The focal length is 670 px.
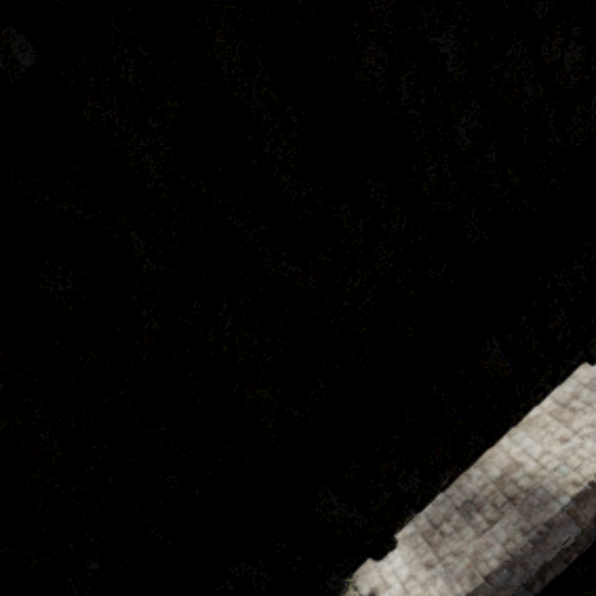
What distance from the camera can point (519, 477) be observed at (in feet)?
64.1

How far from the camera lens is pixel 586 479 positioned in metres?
17.3

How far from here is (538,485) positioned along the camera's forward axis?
61.5 feet

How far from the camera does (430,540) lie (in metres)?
20.1

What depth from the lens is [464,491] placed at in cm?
2071

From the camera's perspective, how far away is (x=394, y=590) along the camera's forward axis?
64.0 feet
